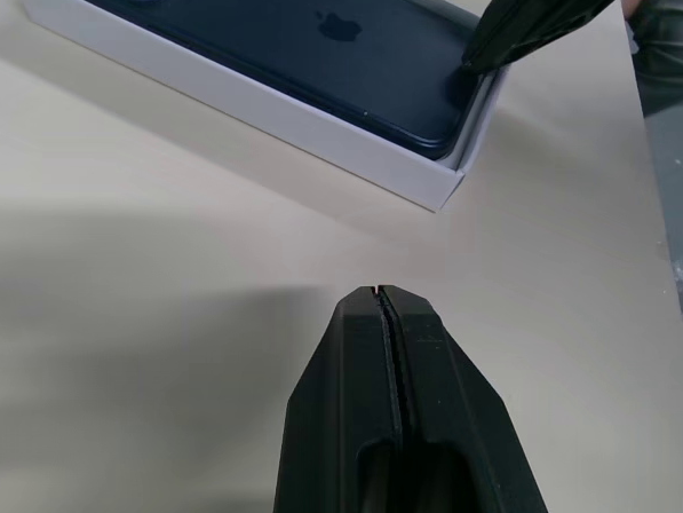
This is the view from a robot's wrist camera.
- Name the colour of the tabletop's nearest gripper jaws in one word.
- Black
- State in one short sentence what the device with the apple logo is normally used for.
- It is used for making calls, sending messages and running apps.
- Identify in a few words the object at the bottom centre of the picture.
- A black gripper
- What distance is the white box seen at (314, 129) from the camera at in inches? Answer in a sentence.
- Relative to the camera, the white box seen at (314, 129) sits at a depth of 5.9in.
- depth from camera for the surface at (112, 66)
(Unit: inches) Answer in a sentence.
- Relative to the camera, the surface at (112, 66) sits at a depth of 6.1in.
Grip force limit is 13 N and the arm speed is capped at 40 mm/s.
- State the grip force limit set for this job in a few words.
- 13 N
